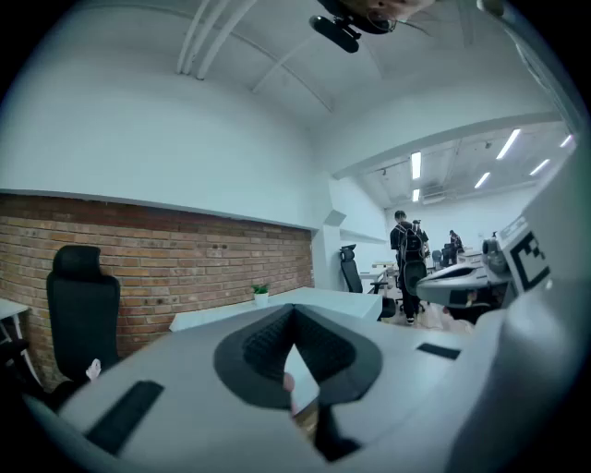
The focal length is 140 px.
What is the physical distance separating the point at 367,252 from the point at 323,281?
253.6 cm

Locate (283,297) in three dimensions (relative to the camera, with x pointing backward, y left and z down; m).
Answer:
(-1.154, 0.101, 0.531)

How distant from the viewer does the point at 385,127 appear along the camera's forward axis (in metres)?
1.193

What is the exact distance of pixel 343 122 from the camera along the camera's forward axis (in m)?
1.569

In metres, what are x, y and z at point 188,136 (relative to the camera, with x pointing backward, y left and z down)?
(-0.716, 0.756, -0.710)

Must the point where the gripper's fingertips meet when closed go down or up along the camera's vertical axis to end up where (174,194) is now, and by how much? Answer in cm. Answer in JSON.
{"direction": "up", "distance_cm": 30.2}

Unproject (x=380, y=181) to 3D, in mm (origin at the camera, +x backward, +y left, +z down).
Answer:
(-3954, -2775, -1783)

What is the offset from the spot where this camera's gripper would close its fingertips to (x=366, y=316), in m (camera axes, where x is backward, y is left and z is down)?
(-0.558, -0.386, 0.396)

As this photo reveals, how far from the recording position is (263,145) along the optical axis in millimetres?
1224

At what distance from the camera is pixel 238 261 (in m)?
1.046

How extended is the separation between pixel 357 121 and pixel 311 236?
1651mm

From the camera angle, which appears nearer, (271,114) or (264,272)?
(264,272)

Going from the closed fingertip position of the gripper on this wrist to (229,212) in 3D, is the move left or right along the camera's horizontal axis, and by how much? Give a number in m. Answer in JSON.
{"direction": "left", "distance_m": 0.470}

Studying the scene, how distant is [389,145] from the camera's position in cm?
118.7

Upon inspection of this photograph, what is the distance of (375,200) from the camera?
15.290 ft

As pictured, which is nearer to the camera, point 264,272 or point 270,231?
point 264,272

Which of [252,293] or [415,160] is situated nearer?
[252,293]

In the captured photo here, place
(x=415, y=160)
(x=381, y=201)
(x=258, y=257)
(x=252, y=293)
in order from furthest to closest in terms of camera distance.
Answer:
(x=381, y=201) → (x=415, y=160) → (x=258, y=257) → (x=252, y=293)

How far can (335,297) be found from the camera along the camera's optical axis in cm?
102.8

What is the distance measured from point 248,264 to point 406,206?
6760 mm

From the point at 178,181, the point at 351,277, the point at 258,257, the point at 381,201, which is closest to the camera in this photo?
the point at 178,181

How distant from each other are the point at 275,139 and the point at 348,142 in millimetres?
922

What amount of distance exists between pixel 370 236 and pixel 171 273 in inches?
149.84

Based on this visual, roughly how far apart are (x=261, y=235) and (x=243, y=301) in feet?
1.938

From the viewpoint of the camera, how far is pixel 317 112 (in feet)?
5.505

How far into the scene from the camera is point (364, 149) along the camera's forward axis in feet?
4.566

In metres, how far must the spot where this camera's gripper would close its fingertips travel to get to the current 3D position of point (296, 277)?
1.428
